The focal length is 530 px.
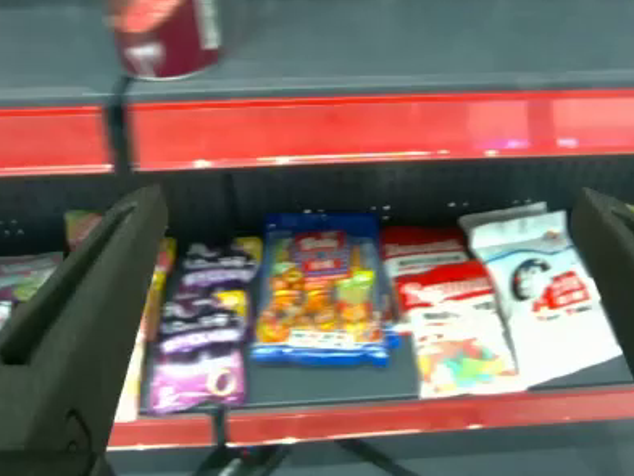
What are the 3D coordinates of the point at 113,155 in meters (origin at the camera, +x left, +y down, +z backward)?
(0.129, -0.052, -0.339)

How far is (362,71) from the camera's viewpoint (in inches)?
13.34

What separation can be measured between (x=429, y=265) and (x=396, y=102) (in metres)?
0.430

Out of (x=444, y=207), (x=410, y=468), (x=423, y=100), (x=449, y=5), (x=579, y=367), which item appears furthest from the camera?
(x=410, y=468)

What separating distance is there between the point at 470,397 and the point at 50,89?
541 millimetres

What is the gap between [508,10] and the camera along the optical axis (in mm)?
405

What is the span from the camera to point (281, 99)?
0.322 metres

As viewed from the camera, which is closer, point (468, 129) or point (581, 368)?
point (468, 129)

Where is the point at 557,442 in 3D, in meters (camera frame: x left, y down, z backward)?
(-0.458, 0.389, -0.995)

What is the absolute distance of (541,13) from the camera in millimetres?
399

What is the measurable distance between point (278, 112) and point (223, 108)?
0.033 meters

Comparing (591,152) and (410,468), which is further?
(410,468)

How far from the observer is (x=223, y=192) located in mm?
771

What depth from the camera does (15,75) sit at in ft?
1.163

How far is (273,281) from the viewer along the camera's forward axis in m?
0.708

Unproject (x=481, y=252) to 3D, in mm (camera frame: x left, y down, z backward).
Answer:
(-224, 20, -713)

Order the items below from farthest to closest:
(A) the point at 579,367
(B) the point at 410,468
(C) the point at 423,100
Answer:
(B) the point at 410,468
(A) the point at 579,367
(C) the point at 423,100

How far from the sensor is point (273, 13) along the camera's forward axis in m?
0.408

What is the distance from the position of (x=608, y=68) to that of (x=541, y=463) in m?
0.860

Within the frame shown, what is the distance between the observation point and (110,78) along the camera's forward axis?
345 mm

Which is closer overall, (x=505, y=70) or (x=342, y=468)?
(x=505, y=70)

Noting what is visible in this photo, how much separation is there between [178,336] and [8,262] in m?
0.310

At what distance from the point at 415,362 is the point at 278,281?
0.671 feet
